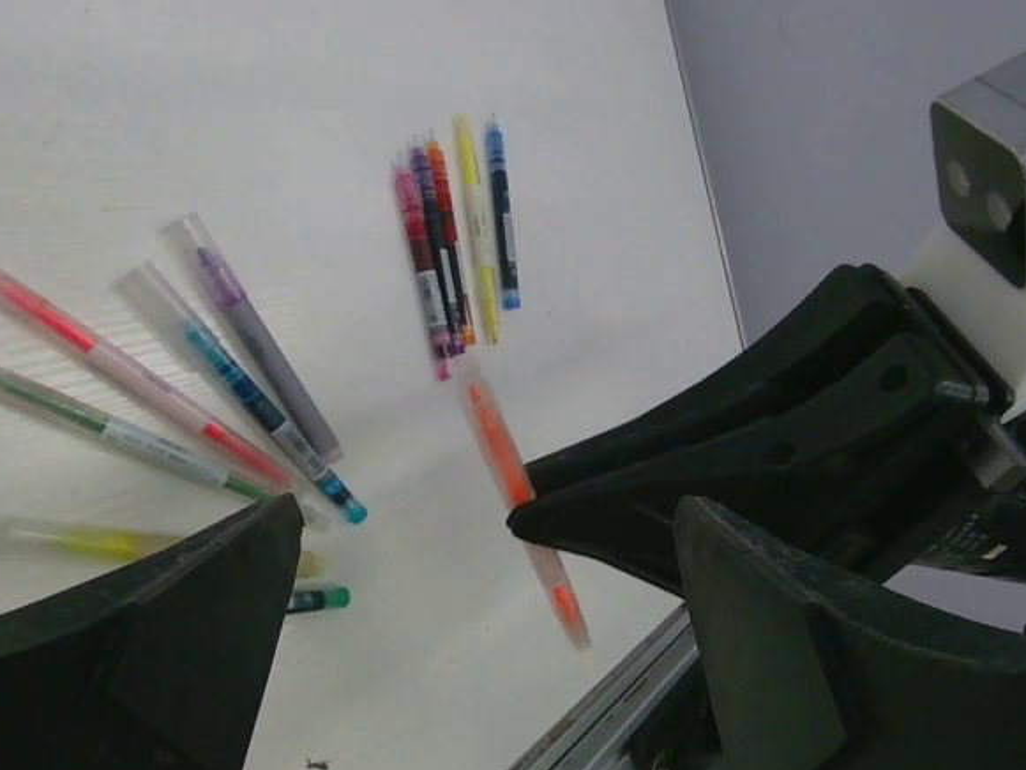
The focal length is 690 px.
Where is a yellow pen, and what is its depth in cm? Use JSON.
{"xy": [470, 177], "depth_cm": 40.5}
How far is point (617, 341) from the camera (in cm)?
51.1
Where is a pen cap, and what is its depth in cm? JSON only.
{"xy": [188, 237], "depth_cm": 28.0}
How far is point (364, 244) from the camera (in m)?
0.347
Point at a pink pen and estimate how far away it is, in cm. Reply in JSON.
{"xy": [405, 181], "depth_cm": 36.6}
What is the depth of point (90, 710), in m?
0.078
